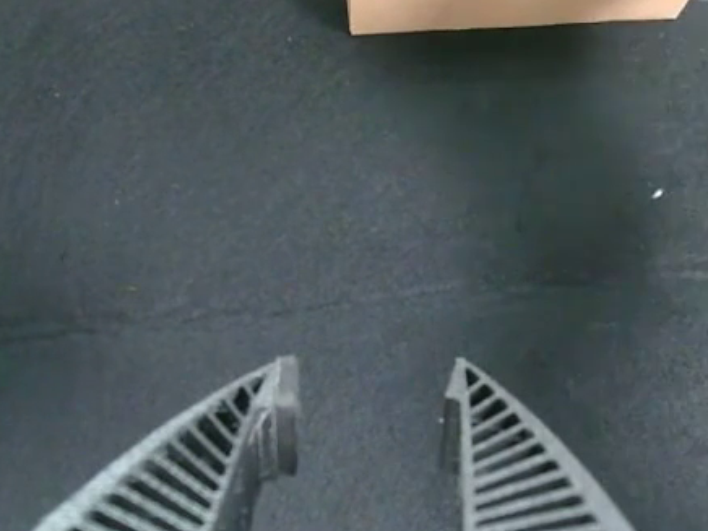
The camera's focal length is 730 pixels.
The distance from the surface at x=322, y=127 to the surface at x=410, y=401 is 12.9 cm.
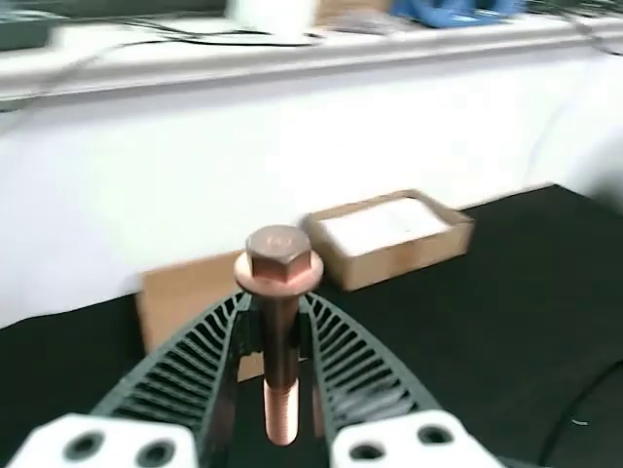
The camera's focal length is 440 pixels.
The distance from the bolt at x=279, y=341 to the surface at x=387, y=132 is 53.4 cm.
